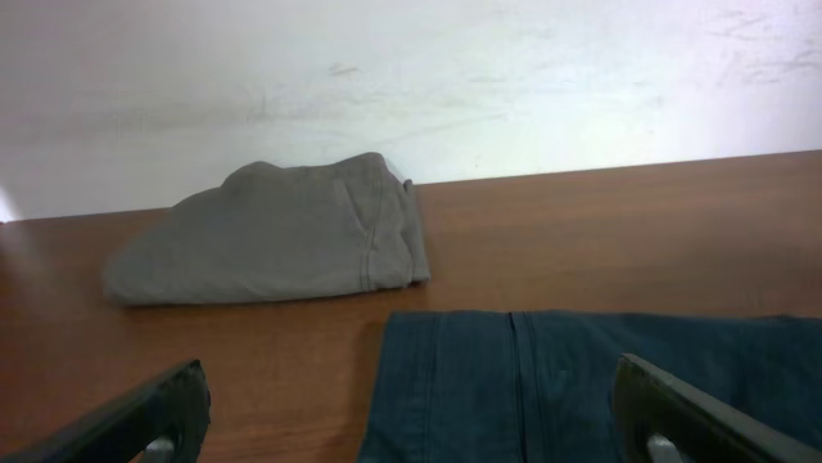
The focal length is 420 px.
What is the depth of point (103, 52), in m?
0.523
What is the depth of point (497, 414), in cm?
26.3
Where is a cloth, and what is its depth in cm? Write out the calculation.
Location: (301, 232)
Endpoints: (130, 242), (419, 219)
Span in pixels = √((419 - 130)² + (242 - 219)²) = 290 px
Actual span ≈ 31.4 cm
Distance = focal length × actual span / span in pixels = 420 × 31.4 / 290 = 45.5 cm
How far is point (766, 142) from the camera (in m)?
0.649
